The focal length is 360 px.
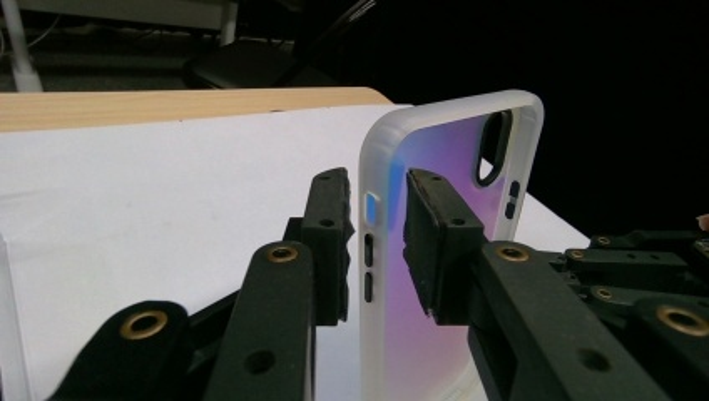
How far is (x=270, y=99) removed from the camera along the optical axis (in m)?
0.510

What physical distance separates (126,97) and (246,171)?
0.590 ft

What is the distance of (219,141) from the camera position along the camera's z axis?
37.7 centimetres

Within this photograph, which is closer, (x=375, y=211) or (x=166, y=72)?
(x=375, y=211)

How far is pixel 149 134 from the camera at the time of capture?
350 mm

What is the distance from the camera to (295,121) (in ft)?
1.499

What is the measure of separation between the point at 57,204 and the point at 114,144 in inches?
3.30

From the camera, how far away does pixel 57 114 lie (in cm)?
34.5

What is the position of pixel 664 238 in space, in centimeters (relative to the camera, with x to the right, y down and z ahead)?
(14.6, 1.8, 16.8)

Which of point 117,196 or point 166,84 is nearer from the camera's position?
point 117,196

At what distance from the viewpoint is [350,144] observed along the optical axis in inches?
18.15

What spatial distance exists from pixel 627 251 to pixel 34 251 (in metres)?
0.336

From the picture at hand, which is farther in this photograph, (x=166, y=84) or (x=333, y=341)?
(x=166, y=84)

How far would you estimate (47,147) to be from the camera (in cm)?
29.5

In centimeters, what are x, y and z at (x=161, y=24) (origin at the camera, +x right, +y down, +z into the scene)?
(-78.9, -72.3, 147.5)

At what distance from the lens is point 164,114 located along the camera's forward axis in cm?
39.7

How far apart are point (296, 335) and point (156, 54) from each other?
210.3 cm

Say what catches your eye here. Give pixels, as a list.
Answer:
- case [435, 142]
